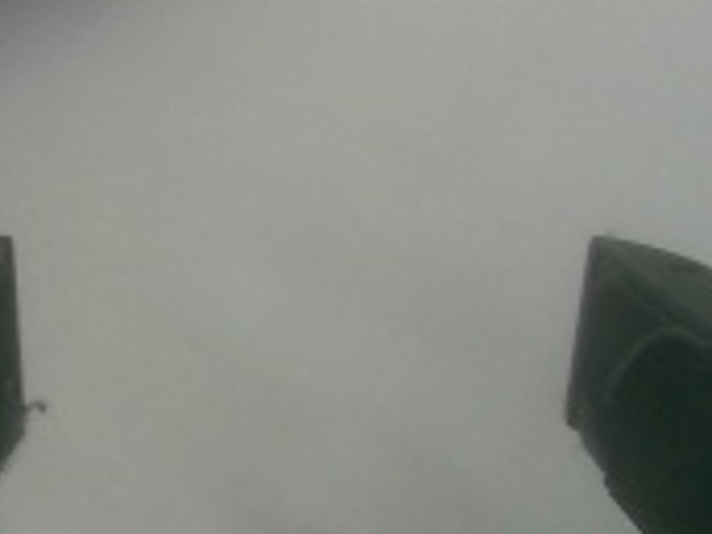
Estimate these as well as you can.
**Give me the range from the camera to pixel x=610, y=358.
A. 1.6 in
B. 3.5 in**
B

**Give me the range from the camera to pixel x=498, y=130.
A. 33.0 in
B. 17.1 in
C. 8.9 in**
C

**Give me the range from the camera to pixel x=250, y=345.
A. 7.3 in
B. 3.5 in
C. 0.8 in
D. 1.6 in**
A

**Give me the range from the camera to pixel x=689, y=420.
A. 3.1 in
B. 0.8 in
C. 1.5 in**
A

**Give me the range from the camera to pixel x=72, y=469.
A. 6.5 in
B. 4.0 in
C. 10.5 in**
A

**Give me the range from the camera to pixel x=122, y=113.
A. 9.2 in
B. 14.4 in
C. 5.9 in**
A

